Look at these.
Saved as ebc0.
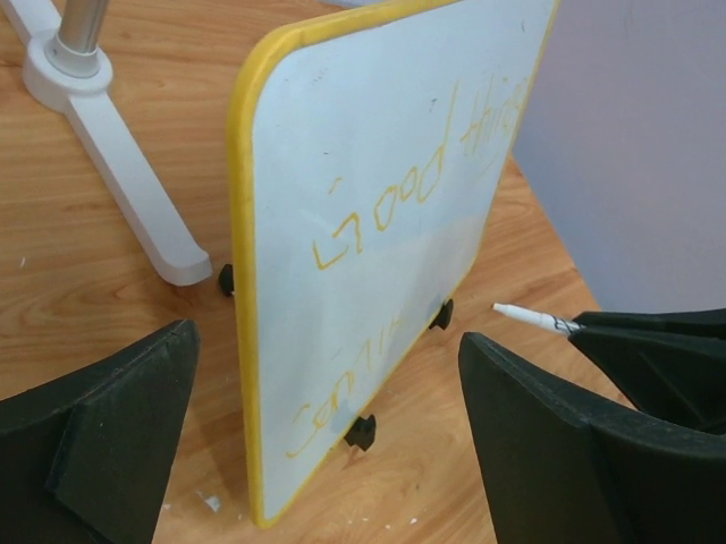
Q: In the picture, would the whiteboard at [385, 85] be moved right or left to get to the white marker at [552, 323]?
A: Right
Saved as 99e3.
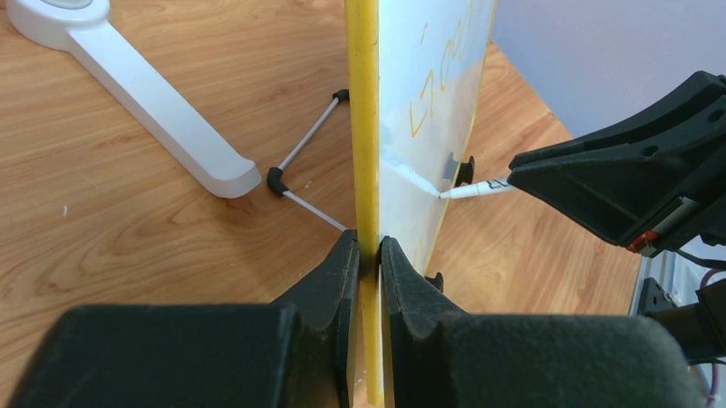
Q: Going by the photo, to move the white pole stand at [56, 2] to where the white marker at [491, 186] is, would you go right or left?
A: Right
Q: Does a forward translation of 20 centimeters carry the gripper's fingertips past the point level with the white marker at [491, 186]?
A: Yes
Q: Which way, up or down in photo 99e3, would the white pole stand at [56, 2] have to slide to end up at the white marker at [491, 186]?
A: Down
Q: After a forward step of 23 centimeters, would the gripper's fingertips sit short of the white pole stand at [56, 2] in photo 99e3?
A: No
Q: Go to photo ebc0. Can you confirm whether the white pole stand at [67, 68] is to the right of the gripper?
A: No
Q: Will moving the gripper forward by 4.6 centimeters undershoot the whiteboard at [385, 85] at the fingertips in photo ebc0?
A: Yes
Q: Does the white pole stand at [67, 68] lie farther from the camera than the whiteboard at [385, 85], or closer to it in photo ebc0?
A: Farther
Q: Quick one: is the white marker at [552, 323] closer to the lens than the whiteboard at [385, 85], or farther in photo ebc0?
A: Farther
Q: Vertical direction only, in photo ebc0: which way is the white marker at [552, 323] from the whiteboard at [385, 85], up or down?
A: Down
